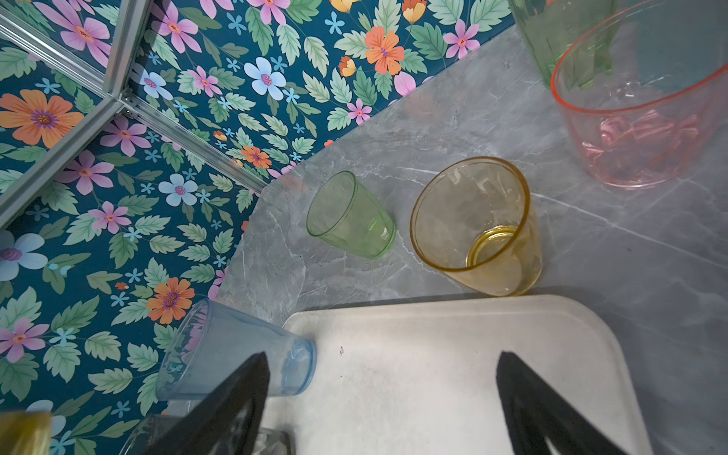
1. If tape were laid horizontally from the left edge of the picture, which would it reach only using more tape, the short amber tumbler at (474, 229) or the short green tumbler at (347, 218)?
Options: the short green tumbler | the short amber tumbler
the short amber tumbler
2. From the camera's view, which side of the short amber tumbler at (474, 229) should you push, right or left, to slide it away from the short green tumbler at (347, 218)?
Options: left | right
left
